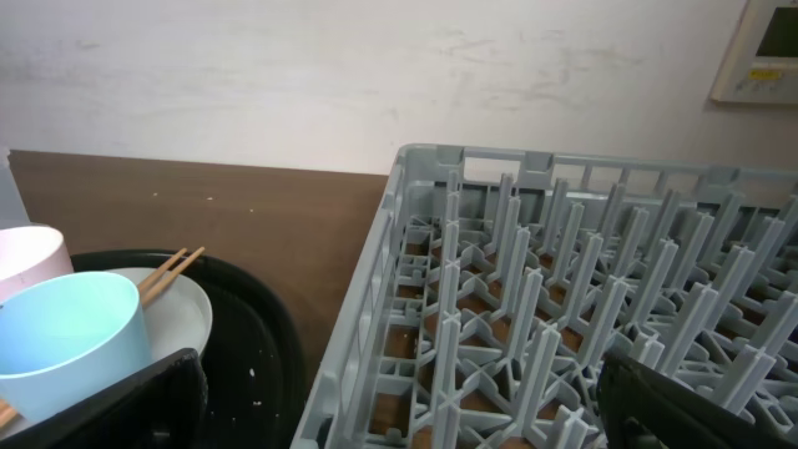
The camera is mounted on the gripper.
Question: If a printer prints this photo starting from its top edge, which of the pink cup at <34, 256> or the blue cup at <72, 329> gets printed first? Answer in JSON.
Answer: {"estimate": "the pink cup"}

Question: If the gripper moved sideways into the blue cup at <72, 329>, which side of the gripper, right or left, would lead into the contact, as the camera sees it? Answer in JSON.
Answer: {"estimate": "left"}

